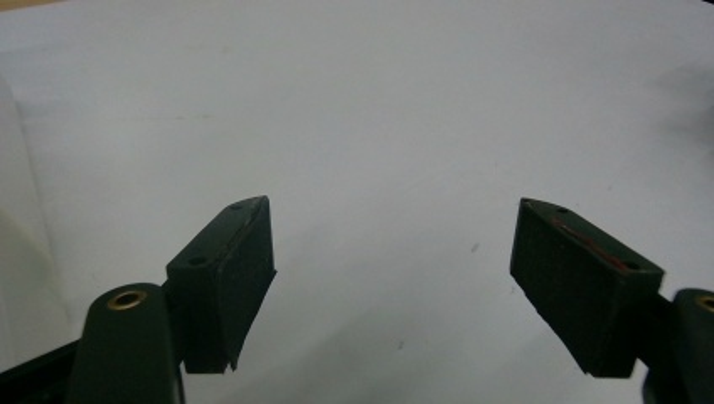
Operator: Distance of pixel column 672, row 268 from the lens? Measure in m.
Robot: 0.156 m.
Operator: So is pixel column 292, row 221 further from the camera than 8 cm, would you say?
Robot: Yes.
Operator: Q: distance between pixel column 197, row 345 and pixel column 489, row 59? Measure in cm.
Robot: Somewhere around 25.9 cm.
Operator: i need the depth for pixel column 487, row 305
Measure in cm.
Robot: It's 14.1 cm away.
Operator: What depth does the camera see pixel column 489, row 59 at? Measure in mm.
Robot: About 257 mm from the camera.
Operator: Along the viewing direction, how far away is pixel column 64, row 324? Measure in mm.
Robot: 116 mm.
